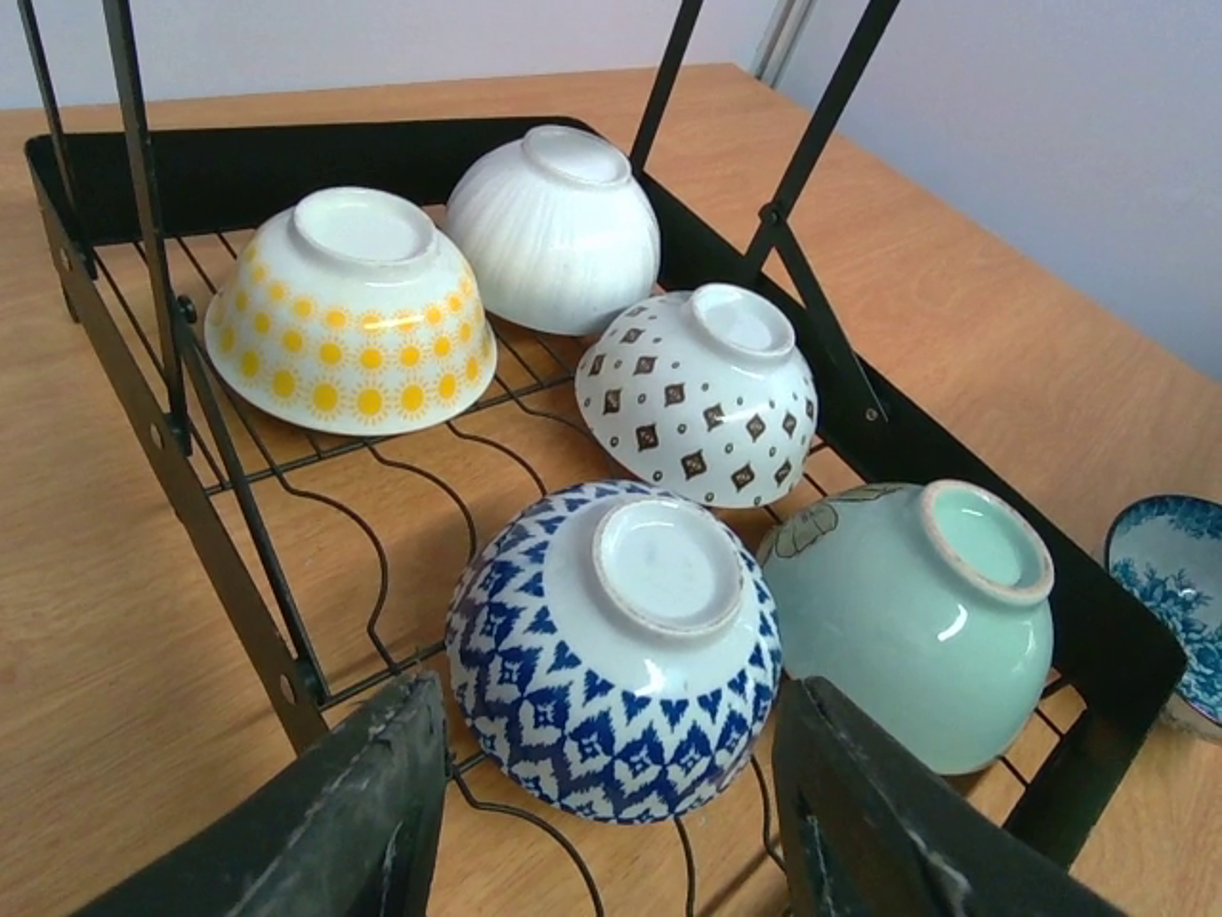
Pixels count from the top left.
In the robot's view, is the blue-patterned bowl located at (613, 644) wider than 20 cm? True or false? False
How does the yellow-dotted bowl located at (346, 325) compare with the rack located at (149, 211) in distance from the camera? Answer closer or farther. farther
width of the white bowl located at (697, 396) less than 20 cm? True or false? True
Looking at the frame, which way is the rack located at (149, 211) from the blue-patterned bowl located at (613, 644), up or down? up
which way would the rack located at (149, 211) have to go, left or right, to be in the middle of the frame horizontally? right
